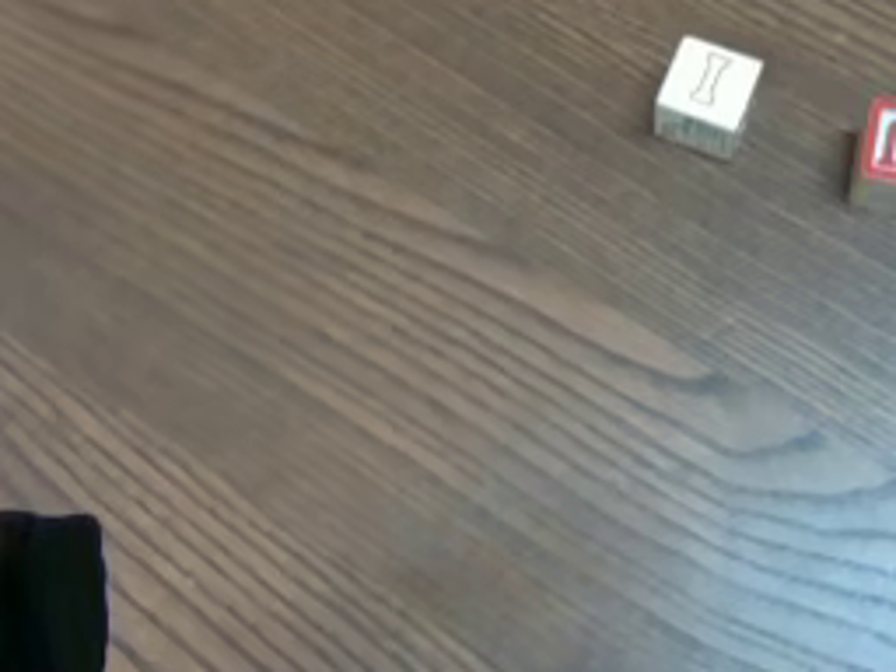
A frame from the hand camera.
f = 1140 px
How much jaw opening does the cream-white cube @ 712,75 require? Report lengths in mm.
around 32 millimeters
